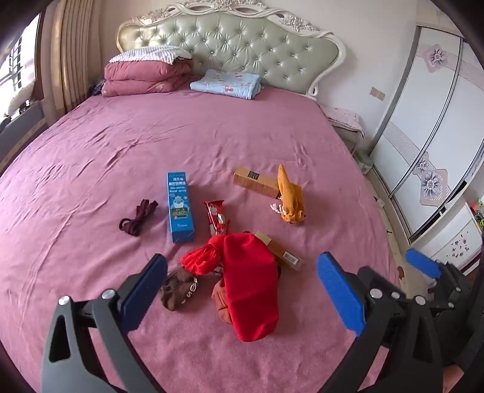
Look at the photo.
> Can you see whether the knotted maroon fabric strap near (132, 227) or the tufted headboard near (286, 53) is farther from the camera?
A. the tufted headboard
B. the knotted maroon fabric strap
A. the tufted headboard
